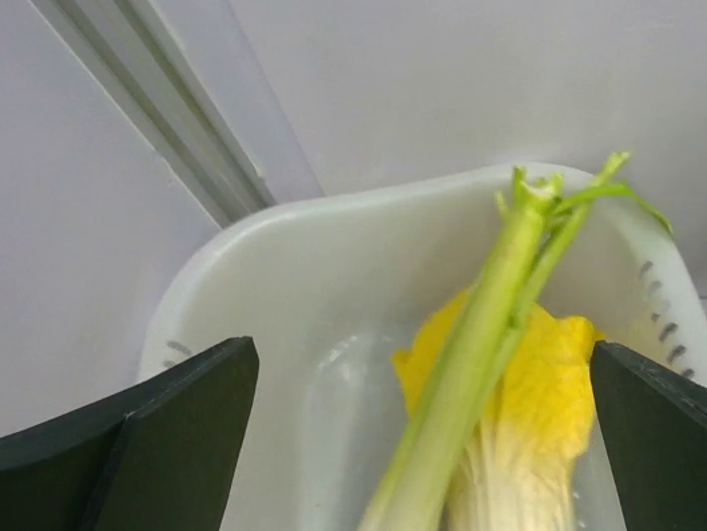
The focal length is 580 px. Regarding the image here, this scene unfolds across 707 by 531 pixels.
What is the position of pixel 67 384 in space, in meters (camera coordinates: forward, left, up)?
(0.285, 0.130, -0.055)

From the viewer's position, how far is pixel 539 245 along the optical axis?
0.936 feet

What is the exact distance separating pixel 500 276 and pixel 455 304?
2.12 inches

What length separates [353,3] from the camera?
261 millimetres

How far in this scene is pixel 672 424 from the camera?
3.67 inches

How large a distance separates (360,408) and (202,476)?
0.31 meters

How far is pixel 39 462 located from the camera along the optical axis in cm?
7.5

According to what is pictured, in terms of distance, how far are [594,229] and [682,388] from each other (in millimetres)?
223

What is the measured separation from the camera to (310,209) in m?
0.35

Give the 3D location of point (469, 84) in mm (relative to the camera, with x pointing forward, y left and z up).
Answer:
(286, -59, 90)

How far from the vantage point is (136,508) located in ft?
0.31

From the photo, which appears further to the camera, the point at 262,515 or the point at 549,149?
the point at 262,515

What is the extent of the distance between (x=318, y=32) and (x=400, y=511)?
0.24 metres

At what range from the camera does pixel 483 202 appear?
1.103ft

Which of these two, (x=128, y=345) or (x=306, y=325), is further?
(x=306, y=325)

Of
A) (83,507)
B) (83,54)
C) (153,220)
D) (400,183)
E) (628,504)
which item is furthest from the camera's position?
(400,183)

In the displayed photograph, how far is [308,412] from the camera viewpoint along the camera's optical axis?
0.43 m

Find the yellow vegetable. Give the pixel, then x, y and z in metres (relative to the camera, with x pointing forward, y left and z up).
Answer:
[548,388], at (0.310, -0.110, -0.069)
